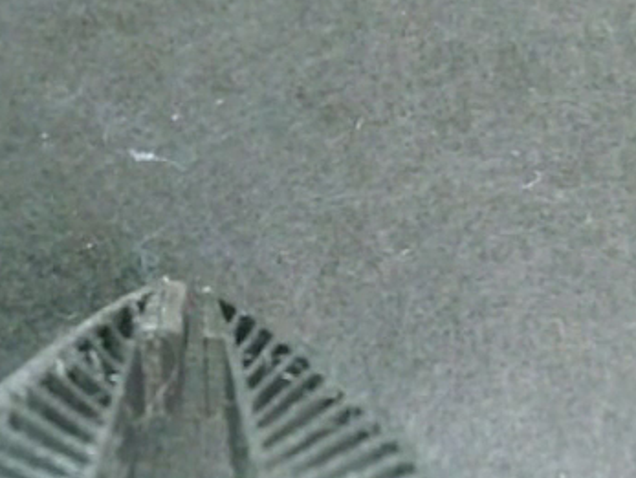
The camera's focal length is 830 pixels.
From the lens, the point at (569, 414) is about 15.0 centimetres away.
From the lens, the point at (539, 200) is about 15.0 centimetres away.
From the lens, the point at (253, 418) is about 10.1 centimetres away.
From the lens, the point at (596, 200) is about 15.2 centimetres away.
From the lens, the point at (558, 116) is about 15.2 centimetres away.
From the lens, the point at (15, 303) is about 13.6 centimetres away.
